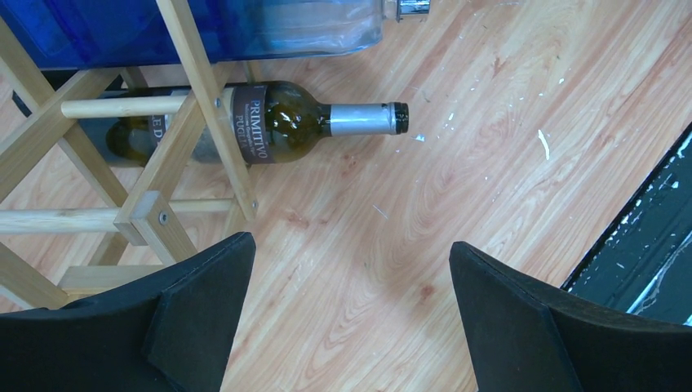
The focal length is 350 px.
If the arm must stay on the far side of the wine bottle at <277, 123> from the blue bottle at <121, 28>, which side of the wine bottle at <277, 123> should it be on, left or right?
right

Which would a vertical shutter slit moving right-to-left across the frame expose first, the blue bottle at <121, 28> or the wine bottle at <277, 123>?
the wine bottle

